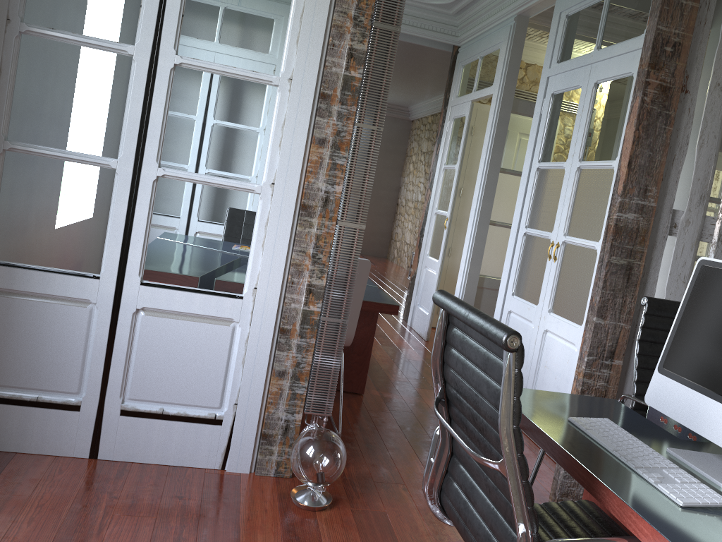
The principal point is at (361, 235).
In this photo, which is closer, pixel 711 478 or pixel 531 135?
pixel 711 478

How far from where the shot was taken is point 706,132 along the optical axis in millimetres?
2742

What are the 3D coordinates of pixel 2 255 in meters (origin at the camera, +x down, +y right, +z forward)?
(0.07, -1.35, 2.35)

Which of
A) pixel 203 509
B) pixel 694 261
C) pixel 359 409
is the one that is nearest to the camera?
pixel 203 509

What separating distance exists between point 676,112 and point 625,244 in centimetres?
62

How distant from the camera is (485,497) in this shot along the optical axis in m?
1.41

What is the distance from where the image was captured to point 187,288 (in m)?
2.48

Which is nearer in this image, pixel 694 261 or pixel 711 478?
pixel 711 478

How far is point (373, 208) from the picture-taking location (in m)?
12.5

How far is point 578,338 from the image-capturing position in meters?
3.28

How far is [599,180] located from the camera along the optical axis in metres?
3.35

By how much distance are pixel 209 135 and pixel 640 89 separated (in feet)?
5.90

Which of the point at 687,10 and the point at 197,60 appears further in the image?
the point at 687,10

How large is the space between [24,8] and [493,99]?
3535 mm

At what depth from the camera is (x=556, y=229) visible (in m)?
3.68

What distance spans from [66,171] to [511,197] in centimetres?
360

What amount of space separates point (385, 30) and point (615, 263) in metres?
1.38

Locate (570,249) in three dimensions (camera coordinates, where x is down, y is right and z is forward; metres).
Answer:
(0.08, 1.18, 3.53)

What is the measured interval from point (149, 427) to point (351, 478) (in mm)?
877

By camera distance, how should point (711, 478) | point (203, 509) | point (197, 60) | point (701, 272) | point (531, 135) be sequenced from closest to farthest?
point (711, 478) < point (701, 272) < point (203, 509) < point (197, 60) < point (531, 135)

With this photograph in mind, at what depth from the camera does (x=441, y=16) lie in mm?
5872

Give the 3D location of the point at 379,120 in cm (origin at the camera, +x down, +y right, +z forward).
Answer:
(-46, 7, 251)

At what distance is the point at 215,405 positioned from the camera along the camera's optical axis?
2.55 m
